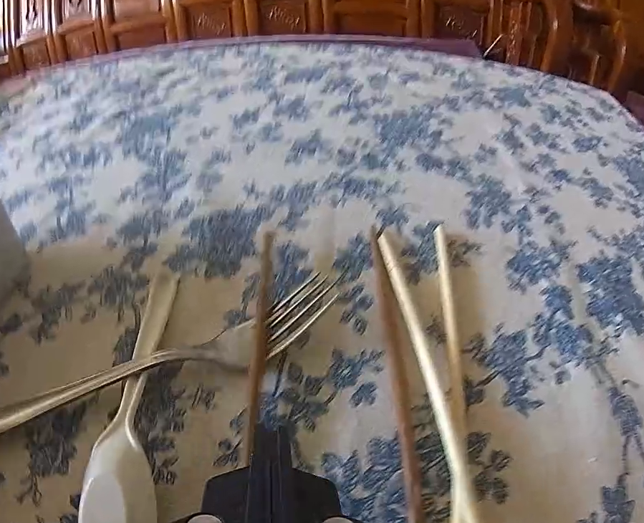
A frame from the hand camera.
whats closer to the camera the dark brown chopstick at (259, 341) or the white spoon at (122, 478)
A) the dark brown chopstick
B) the white spoon
Answer: B
Could you estimate how far the spot at pixel (14, 133) is from the camera?
A) 195.2 centimetres
B) 413.8 centimetres
C) 92.1 centimetres
D) 43.4 centimetres
Answer: D
Camera-wise, the metal fork at (157, 360) or the spot at pixel (415, 197), which is closer?
A) the metal fork at (157, 360)
B) the spot at pixel (415, 197)
Answer: A
Given 9 centimetres, is the spot at pixel (116, 461) nearer the camera than that?
A) No
B) Yes
Answer: A
Q: distance between the white spoon at (122, 478) and the dark brown chopstick at (259, 341)?
A) 8.5 centimetres
B) 2.3 centimetres
C) 4.4 centimetres
D) 1.2 centimetres
Answer: A
